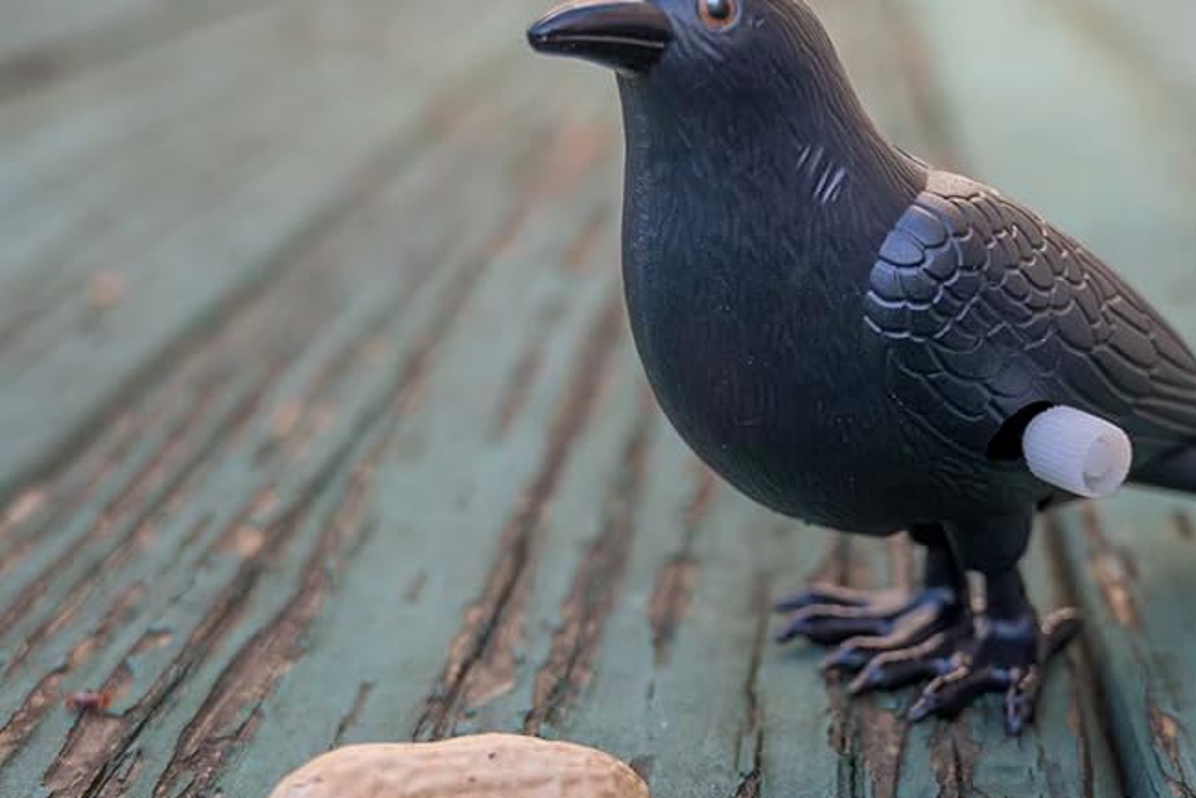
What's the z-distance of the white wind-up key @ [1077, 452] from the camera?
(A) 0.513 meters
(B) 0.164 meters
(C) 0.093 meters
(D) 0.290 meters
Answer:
D
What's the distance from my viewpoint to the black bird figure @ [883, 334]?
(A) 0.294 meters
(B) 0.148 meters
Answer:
A
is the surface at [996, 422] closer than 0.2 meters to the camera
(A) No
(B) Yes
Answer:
A
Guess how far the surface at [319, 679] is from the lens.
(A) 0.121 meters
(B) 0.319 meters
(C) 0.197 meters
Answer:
B
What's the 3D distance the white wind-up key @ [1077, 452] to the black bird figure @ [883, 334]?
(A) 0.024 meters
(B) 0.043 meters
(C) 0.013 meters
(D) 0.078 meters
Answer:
A
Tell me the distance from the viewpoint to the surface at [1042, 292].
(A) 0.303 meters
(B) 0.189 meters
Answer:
A
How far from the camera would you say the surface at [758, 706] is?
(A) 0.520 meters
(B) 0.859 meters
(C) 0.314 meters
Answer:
C
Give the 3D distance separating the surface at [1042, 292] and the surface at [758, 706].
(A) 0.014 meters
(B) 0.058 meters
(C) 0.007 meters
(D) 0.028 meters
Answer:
B
